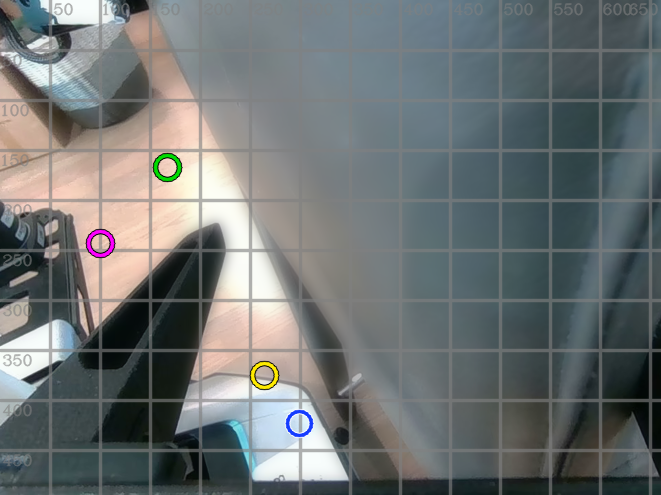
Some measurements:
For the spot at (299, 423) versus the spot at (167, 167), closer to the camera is the spot at (299, 423).
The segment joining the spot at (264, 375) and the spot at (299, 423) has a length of thirty-three centimetres.
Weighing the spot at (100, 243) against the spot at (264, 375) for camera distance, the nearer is the spot at (264, 375).
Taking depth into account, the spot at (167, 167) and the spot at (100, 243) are thirty-three centimetres apart.
